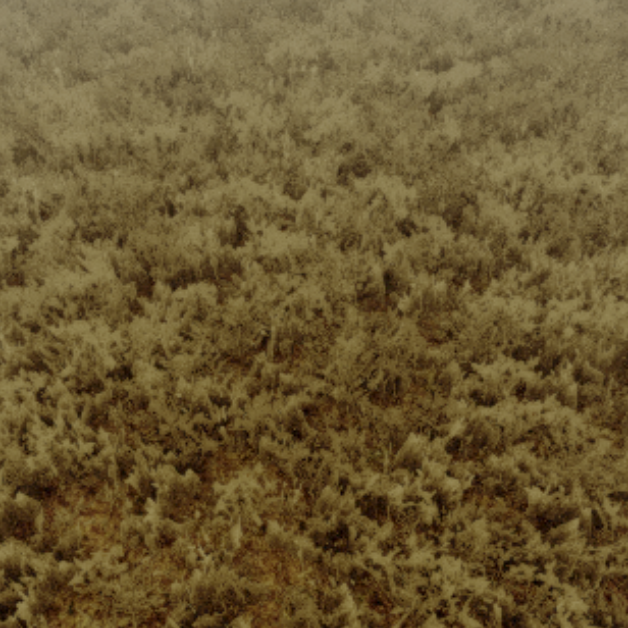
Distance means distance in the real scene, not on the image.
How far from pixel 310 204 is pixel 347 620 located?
12.7 ft

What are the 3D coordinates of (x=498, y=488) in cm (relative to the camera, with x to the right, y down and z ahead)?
(123, 123, 468)

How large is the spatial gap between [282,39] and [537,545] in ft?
23.3

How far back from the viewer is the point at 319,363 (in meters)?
5.26

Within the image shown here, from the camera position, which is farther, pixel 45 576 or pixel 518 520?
pixel 518 520

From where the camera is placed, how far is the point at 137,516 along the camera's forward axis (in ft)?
13.6

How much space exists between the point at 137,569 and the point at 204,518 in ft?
2.35

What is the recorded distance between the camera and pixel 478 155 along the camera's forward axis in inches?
282

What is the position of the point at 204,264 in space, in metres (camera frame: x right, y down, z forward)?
(-1.06, -0.45, 6.15)

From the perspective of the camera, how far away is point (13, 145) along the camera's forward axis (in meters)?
7.01

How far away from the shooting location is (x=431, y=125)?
8078 millimetres

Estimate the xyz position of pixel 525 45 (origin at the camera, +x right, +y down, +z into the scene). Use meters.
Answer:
(2.64, -3.44, 9.62)

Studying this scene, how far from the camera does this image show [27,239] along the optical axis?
6452 millimetres

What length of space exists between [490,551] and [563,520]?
2.94 ft

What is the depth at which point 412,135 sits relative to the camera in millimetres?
7038

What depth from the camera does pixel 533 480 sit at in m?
4.76

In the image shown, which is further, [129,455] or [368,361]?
[368,361]

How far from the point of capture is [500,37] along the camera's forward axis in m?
9.08

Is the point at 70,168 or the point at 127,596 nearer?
the point at 127,596

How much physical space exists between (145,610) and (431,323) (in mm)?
3432

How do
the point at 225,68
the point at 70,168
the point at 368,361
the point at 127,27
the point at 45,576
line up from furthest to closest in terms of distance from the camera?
the point at 127,27
the point at 225,68
the point at 70,168
the point at 368,361
the point at 45,576

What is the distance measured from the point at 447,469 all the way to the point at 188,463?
5.89ft

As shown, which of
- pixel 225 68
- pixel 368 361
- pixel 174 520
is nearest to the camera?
pixel 174 520
